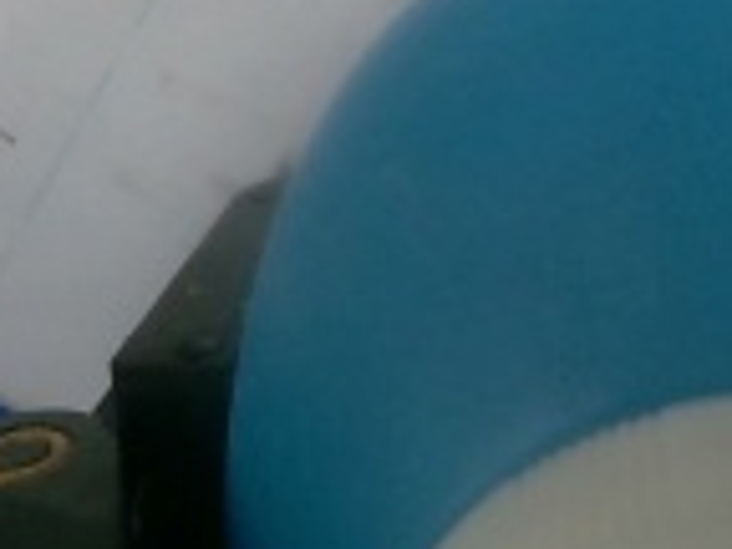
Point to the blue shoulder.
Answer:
(724, 231)

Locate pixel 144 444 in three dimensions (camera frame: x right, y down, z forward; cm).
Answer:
(-1.6, 1.2, 8.6)

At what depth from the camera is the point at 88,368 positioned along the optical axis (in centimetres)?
23.6

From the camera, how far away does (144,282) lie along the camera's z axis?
0.23 metres

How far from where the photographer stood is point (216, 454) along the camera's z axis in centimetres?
8.5

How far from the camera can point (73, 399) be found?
0.24 m

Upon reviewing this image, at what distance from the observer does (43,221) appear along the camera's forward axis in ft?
0.75

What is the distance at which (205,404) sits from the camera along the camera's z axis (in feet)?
0.28

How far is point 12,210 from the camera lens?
0.756 feet

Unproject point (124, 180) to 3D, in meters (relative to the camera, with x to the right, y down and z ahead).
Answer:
(-0.046, -0.019, 0.225)

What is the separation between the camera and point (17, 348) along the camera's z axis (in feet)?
0.78
